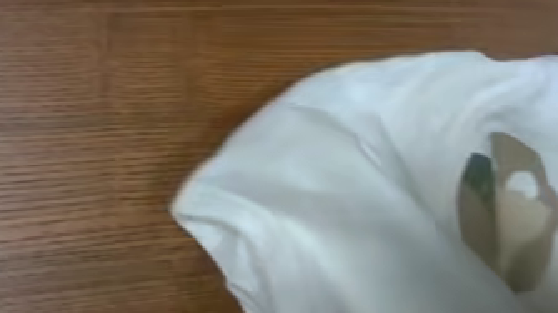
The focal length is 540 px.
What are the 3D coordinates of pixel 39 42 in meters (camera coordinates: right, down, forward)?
(-0.100, -0.048, 0.241)

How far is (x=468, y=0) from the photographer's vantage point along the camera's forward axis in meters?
0.29

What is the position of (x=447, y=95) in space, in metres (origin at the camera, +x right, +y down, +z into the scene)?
(0.084, -0.030, 0.266)

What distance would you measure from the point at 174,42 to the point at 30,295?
123 mm

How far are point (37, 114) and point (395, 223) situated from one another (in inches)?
6.41

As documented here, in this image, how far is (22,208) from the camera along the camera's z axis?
230 millimetres

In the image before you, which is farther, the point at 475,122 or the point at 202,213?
the point at 475,122

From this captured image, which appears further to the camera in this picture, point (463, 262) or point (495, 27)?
point (495, 27)

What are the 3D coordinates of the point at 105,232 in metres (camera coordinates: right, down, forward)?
(-0.073, 0.033, 0.235)

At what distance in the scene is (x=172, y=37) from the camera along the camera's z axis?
252mm

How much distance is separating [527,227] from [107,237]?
8.03 inches

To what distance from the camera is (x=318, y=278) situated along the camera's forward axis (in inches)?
9.40

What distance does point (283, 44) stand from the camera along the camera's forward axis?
262 mm

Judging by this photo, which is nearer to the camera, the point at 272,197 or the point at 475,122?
the point at 272,197

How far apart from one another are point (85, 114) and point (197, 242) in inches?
2.85

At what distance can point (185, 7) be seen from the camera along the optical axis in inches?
10.05

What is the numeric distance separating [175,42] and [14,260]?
115mm

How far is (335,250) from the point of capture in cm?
24.1

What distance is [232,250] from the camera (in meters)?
0.24

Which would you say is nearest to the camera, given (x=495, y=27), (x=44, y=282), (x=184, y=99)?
(x=44, y=282)

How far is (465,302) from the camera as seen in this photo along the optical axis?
252mm

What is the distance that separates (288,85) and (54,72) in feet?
0.33

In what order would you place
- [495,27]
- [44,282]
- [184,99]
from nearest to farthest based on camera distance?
[44,282], [184,99], [495,27]
